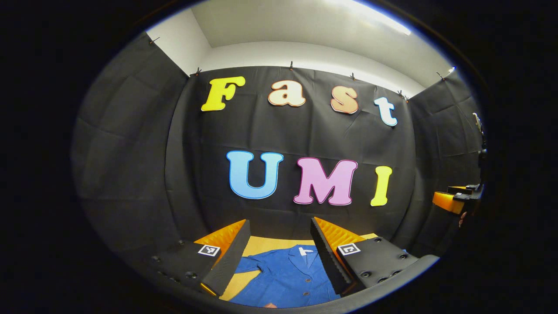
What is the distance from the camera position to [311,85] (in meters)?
0.783

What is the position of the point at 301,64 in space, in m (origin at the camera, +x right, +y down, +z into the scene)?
(0.173, -0.824, 0.813)

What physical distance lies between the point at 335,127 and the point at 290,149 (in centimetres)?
31.4

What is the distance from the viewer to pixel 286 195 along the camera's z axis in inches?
30.96

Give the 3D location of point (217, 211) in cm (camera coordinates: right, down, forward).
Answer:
(-40.5, 38.5, 80.1)

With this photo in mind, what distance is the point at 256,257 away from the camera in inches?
21.10

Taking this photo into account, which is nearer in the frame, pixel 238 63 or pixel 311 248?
pixel 311 248

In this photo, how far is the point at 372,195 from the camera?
0.722m

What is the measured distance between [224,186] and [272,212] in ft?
1.121

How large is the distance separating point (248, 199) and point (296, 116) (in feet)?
2.051

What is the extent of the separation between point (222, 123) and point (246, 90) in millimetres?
295

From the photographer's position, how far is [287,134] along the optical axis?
0.786m

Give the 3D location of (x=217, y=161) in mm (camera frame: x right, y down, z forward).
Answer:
(-376, 8, 797)

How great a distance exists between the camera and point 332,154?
750mm

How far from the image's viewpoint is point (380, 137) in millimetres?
722

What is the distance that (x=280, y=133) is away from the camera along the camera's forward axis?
788 millimetres

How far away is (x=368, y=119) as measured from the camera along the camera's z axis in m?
0.735

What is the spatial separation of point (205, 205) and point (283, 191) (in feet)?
1.780

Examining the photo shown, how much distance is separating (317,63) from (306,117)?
1.948 ft
